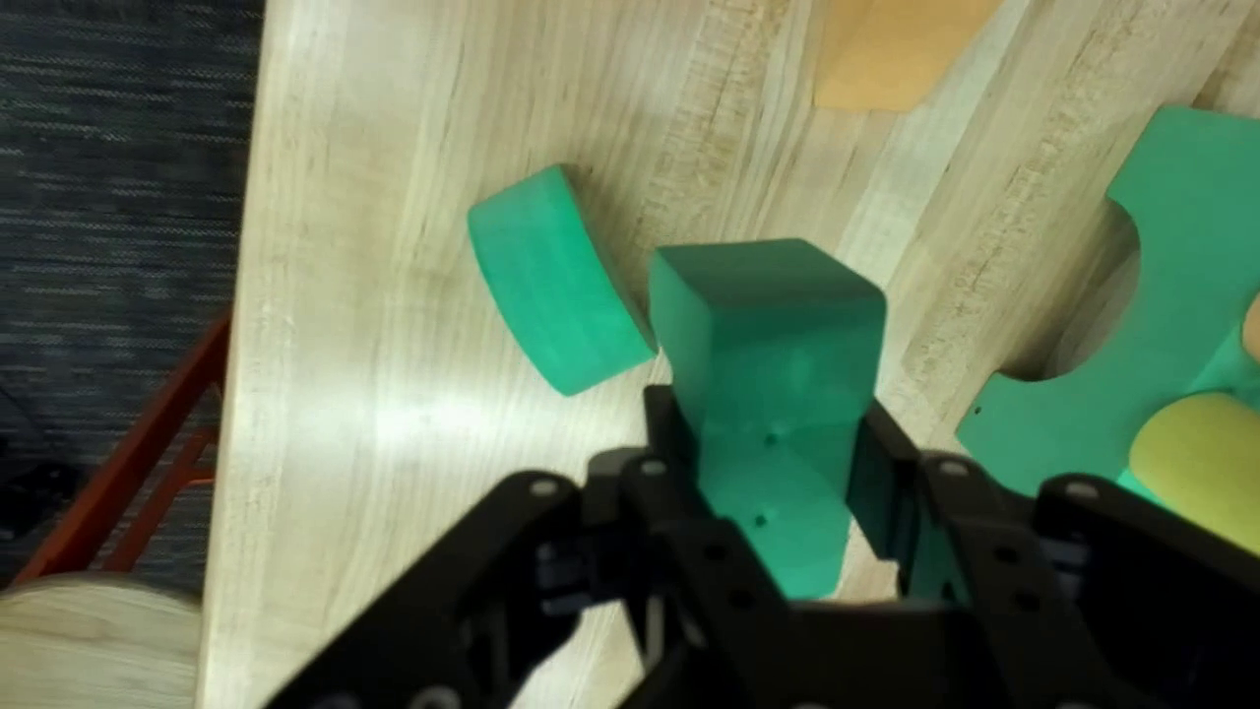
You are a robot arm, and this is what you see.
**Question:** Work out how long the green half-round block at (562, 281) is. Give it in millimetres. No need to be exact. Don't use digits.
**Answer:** seventy-four millimetres

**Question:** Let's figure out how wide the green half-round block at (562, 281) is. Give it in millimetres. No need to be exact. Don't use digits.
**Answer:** thirty-eight millimetres

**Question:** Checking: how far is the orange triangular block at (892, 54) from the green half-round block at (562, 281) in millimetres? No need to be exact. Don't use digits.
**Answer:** one hundred twenty-six millimetres

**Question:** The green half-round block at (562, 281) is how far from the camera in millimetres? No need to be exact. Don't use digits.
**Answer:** two hundred thirty-one millimetres

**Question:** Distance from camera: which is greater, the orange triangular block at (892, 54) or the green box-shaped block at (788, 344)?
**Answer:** the orange triangular block

